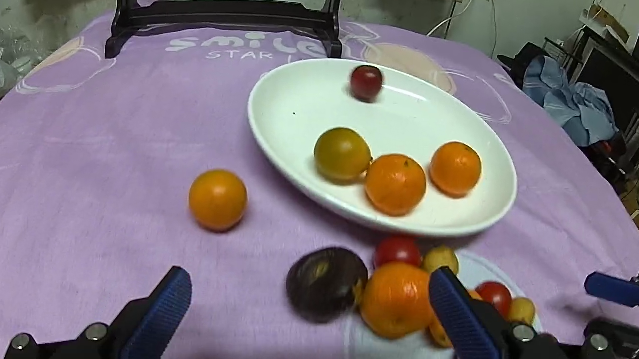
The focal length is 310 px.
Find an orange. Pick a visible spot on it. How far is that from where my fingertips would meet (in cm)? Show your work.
Where the fingertips would meet: at (307, 262), depth: about 13.1 cm
Orange: at (396, 179), depth: about 19.9 cm
Ahead = object depth - fingertip depth = 19.9 - 13.1 = 6.8 cm
Right of the fingertips: about 5.9 cm
Down from the fingertips: about -3.7 cm
Distance = sqrt(ahead^2 + right^2 + down^2) = sqrt(6.8^2 + 5.9^2 + (-3.7)^2) = 9.7 cm
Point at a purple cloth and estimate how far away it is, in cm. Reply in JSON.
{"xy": [57, 217], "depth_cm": 16.1}
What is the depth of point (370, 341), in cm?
15.4
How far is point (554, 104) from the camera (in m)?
0.833
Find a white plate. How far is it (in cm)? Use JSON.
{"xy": [299, 100], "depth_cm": 30.3}
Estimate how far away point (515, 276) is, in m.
0.198
